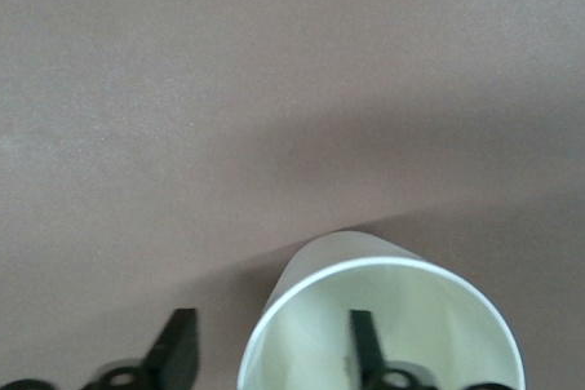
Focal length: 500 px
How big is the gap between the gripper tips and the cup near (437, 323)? Looks like 66 mm.
